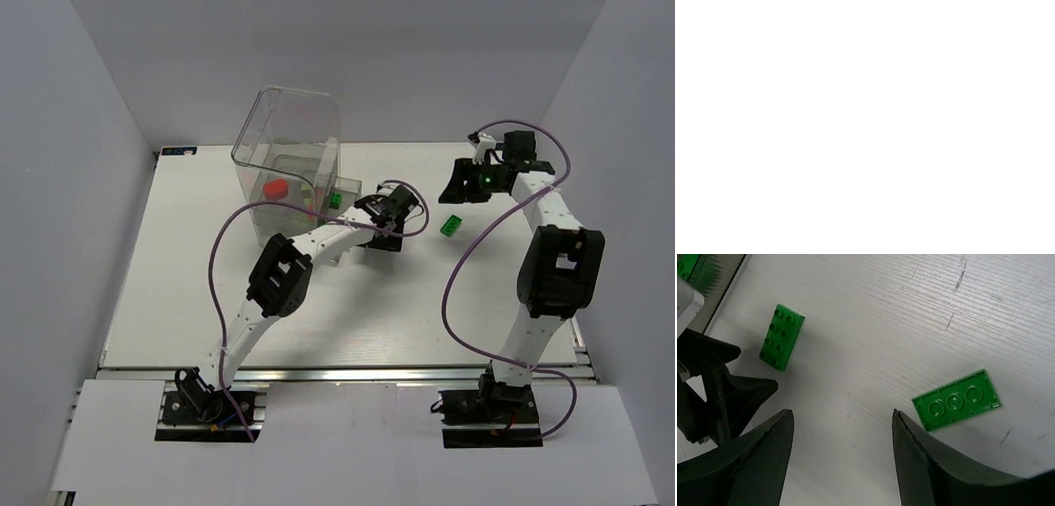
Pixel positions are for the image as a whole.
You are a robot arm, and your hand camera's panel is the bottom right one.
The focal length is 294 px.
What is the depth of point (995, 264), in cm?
22.5
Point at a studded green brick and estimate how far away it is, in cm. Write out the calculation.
Location: (781, 336)
Edge pixels: (770, 365), (791, 309)
Apparent size = sqrt((791 - 770)**2 + (365 - 309)**2) = 60 px
Real size ~ 6.4 cm
Depth = focal length * real size / apparent size = 294 * 6.4 / 60 = 31.4 cm
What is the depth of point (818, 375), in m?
0.303
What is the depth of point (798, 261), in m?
0.299
